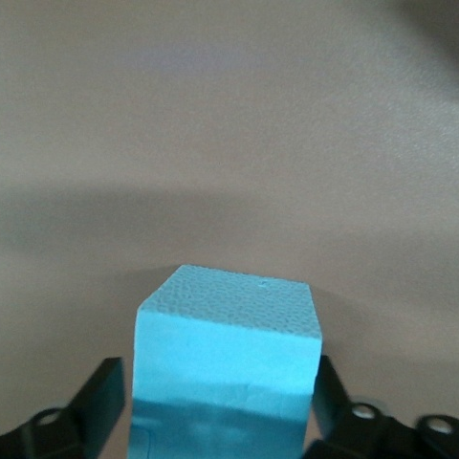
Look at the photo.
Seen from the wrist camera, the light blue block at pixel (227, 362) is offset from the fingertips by 6 mm to the right.
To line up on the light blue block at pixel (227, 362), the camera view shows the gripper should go up.
